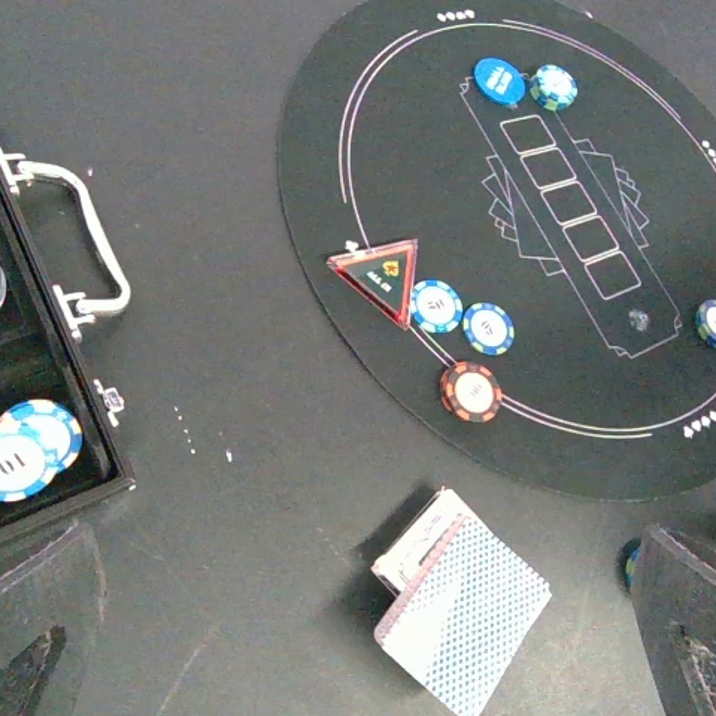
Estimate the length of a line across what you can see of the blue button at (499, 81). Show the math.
Real size ≈ 5.1 cm
Edge pixels: (474, 66), (524, 96)
Apparent size = √((524 − 474)² + (96 − 66)²) = 58 px
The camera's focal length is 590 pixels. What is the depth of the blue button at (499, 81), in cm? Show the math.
Depth = focal length × real size ÷ apparent size = 590 × 5.1 ÷ 58 = 51.9 cm
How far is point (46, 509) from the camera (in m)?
0.278
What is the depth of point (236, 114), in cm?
42.3
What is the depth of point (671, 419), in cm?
44.2
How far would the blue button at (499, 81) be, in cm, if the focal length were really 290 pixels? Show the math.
Depth = focal length × real size ÷ apparent size = 290 × 5.1 ÷ 58 = 25.5 cm
